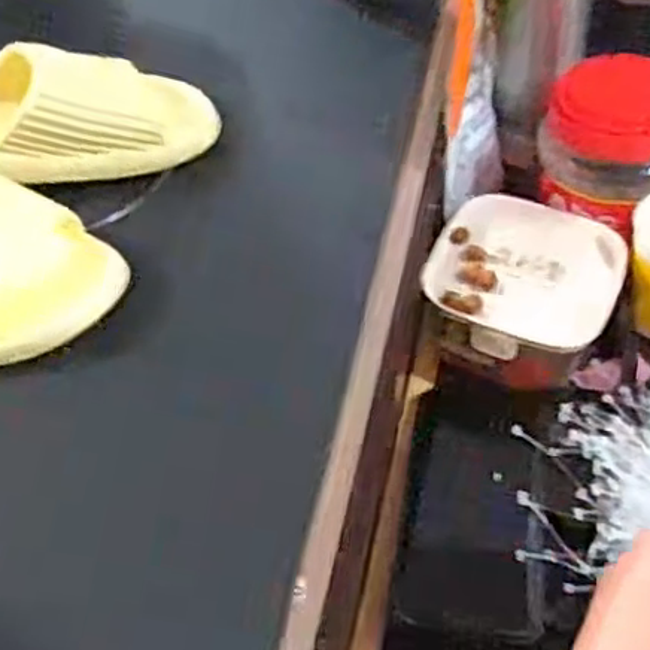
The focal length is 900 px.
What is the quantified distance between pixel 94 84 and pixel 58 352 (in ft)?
0.579

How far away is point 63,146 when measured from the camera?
52.8 centimetres

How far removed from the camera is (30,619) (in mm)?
429

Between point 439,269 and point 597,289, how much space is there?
9.5 cm

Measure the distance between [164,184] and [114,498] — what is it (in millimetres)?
191

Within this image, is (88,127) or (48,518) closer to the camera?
(48,518)

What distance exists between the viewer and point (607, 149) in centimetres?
57.0

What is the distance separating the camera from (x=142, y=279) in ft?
1.607

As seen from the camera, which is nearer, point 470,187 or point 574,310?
point 574,310

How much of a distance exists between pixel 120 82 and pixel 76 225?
110 mm

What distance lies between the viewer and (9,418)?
455mm

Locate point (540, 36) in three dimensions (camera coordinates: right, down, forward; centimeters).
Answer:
(14.6, -19.5, 59.9)

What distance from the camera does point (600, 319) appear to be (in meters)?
0.525

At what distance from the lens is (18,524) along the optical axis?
442 mm

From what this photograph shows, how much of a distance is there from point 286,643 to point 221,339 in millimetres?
167

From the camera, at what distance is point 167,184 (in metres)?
0.537

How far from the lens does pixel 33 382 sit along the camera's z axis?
462mm

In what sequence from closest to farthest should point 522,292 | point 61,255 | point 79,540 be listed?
point 79,540
point 61,255
point 522,292

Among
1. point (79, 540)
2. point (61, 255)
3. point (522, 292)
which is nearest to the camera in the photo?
point (79, 540)

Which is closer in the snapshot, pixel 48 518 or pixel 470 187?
pixel 48 518

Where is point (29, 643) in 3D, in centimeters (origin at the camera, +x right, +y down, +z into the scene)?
(-13.7, 14.7, 42.5)

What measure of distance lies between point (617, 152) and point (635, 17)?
0.321 metres

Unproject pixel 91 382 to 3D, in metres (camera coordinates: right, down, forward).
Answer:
(-0.121, 0.029, 0.468)
